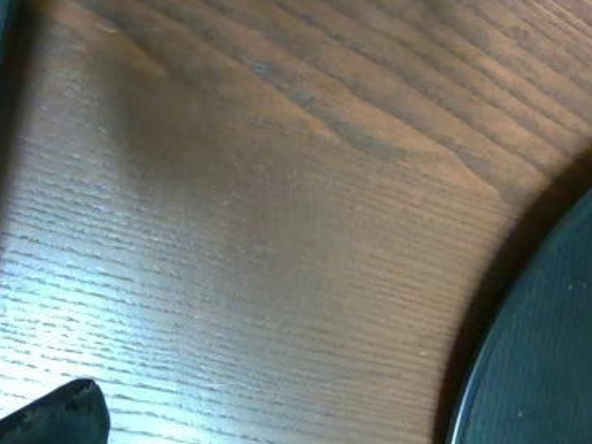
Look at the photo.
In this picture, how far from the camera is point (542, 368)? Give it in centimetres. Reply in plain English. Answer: The camera sees point (542, 368) at a depth of 27 centimetres.
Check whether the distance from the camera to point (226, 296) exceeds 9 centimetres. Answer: Yes
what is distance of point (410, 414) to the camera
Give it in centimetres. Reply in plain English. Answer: Seen from the camera, point (410, 414) lies at a depth of 25 centimetres.
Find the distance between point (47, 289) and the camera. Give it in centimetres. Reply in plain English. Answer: Point (47, 289) appears at a camera distance of 21 centimetres.
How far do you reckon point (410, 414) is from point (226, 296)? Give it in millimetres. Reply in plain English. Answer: The distance from point (410, 414) to point (226, 296) is 111 millimetres.
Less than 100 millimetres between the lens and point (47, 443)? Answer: Yes
